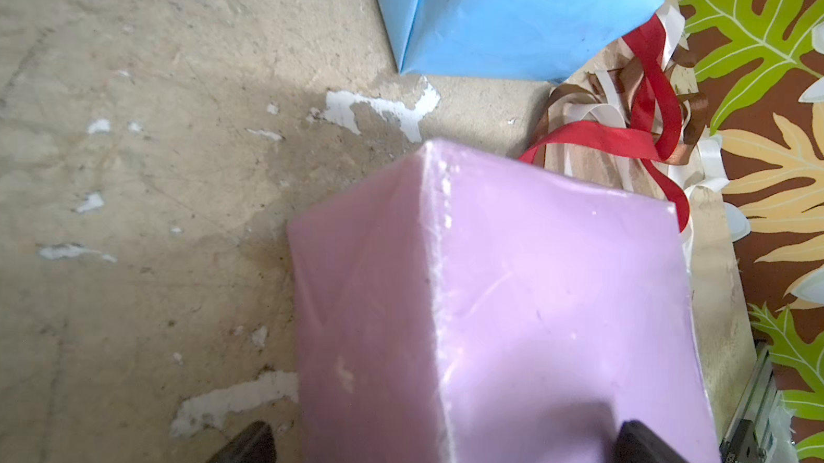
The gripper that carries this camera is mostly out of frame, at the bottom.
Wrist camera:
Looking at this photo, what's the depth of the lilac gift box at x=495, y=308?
7.1 centimetres.

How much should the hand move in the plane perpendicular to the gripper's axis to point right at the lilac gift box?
Right 0.9 centimetres / up 4.5 centimetres.

